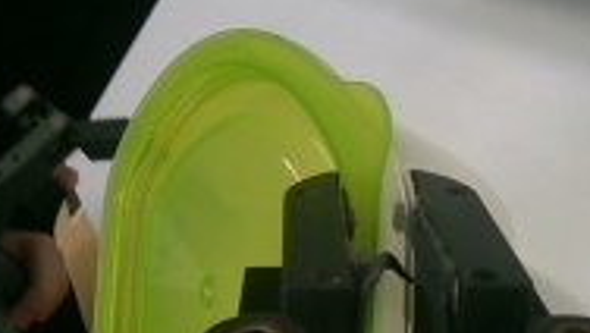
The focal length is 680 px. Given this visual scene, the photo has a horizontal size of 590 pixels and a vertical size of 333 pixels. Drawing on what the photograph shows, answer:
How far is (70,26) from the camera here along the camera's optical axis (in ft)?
3.730

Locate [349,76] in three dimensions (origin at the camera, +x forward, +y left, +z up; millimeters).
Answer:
(291, -24, 38)

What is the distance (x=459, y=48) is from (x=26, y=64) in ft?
3.335

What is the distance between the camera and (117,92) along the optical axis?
474 mm

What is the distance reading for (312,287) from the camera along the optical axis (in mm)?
82

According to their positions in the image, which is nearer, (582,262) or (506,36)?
(582,262)

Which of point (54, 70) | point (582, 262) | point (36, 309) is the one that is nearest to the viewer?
point (582, 262)

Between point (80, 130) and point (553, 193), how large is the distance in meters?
0.196

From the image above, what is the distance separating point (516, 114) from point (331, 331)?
156 millimetres

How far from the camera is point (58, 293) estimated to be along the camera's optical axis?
329 mm

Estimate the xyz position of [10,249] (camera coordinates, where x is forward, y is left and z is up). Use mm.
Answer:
(322, 133, -39)

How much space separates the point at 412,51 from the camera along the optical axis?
26.7 cm

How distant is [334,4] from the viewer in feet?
1.051

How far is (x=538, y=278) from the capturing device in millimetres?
190

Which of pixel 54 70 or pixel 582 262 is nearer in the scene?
pixel 582 262

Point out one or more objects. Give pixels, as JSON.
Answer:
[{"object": "thin green wall", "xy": [375, 152]}]

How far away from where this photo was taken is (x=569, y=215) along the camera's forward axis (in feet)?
0.624

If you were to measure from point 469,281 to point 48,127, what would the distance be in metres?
0.248
